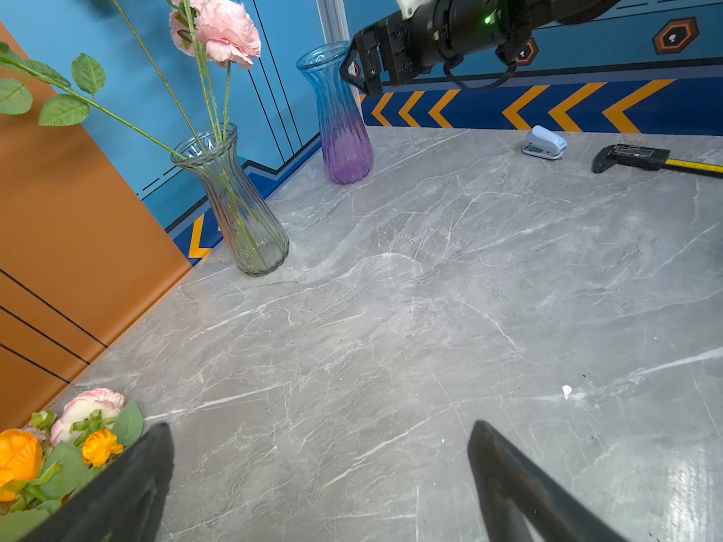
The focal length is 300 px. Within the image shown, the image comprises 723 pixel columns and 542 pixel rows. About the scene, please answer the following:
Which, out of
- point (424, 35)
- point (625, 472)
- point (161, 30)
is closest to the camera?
point (625, 472)

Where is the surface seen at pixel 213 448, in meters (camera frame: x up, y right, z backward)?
(-0.195, -0.175, -0.341)

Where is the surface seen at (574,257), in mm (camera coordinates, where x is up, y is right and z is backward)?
(17, 265, -423)

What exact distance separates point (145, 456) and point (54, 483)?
37.6 centimetres

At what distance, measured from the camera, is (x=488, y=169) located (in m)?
0.580

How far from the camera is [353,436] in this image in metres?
0.328

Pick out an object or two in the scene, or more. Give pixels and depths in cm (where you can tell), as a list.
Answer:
- stapler [546, 143]: 54.8 cm
- dark blue band [481, 107]
- caliper [634, 156]: 50.0 cm

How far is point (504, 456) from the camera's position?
0.088 metres

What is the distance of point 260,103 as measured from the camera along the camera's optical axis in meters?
0.646

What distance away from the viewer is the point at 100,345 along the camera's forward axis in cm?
49.6

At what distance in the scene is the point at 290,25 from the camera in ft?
2.153

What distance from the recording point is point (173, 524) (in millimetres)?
297

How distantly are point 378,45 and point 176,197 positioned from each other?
0.437m

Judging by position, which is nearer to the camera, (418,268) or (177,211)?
(418,268)

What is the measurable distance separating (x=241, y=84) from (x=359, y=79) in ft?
1.133

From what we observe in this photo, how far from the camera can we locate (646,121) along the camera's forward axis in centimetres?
59.7

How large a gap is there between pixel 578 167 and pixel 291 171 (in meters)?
0.586
